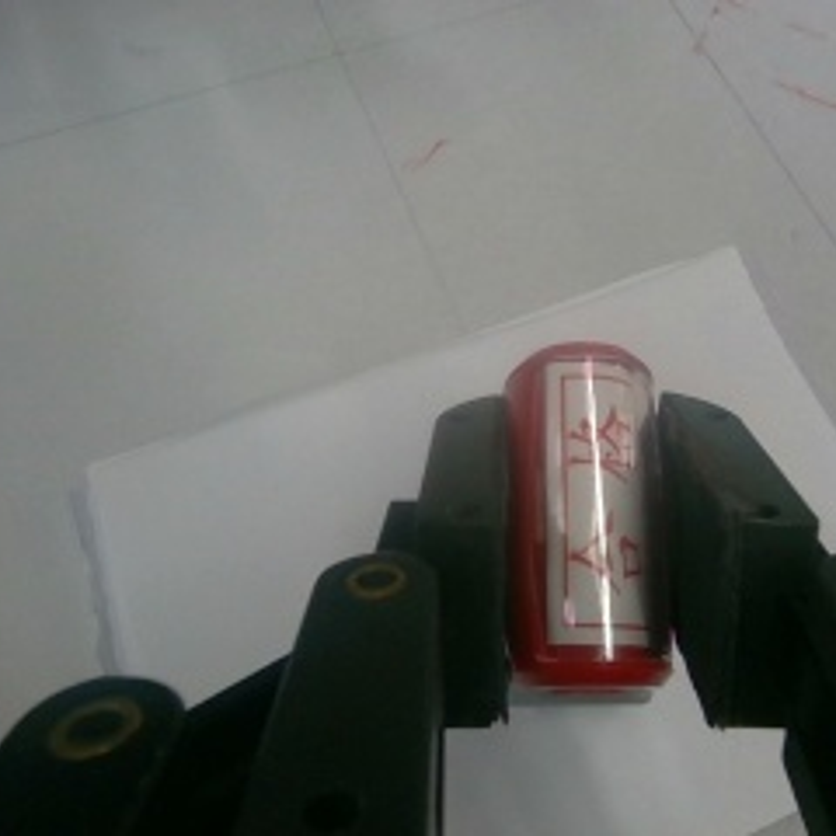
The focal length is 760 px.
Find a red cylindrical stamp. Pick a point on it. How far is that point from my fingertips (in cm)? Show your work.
Where the fingertips would meet: at (573, 475), depth: about 11.2 cm
Red cylindrical stamp: at (590, 614), depth: about 8.8 cm
Forward = object depth - fingertip depth = 8.8 - 11.2 = -2.4 cm
Right of the fingertips: about 0.0 cm
Down from the fingertips: about 1.5 cm
Total distance = sqrt(forward^2 + right^2 + down^2) = sqrt((-2.4)^2 + 0.0^2 + 1.5^2) = 2.8 cm
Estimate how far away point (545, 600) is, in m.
0.09
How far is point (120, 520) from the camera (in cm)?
14.7
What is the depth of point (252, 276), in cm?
17.1
